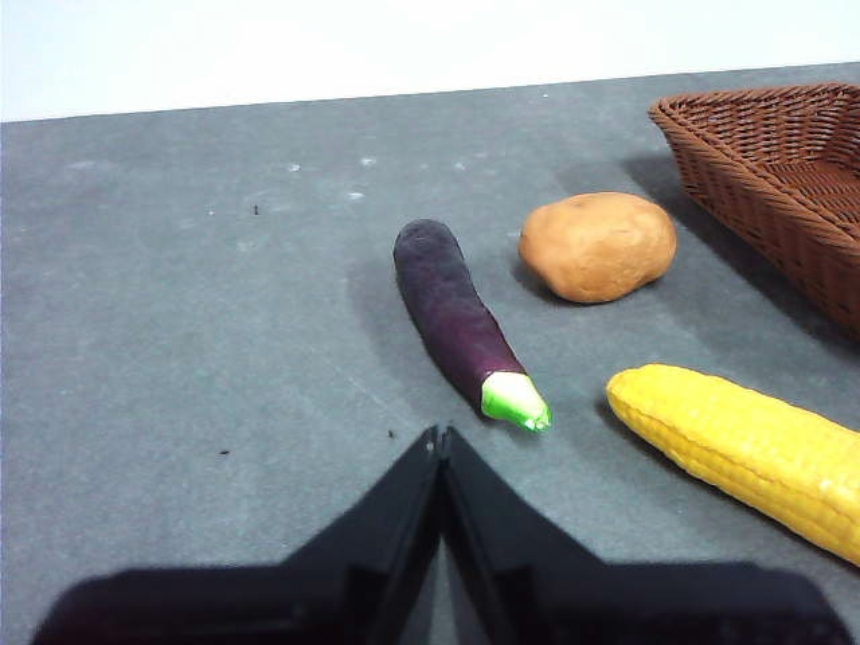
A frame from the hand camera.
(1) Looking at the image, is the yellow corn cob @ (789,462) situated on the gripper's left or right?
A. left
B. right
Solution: B
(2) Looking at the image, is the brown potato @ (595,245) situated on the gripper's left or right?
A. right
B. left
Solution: A
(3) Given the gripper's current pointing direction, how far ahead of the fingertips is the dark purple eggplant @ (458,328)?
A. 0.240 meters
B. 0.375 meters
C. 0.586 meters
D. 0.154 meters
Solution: D
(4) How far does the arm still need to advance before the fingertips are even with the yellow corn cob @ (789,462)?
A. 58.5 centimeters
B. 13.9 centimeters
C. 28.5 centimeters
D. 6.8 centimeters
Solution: D
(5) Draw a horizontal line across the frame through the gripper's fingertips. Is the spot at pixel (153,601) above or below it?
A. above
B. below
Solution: B
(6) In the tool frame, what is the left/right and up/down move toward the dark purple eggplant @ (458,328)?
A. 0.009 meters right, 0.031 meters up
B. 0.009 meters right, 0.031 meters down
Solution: B
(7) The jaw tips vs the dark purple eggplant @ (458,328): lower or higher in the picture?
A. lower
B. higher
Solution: A
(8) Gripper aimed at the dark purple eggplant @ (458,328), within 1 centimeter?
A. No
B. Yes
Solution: A
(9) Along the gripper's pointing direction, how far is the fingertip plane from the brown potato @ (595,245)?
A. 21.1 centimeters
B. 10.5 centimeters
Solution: A
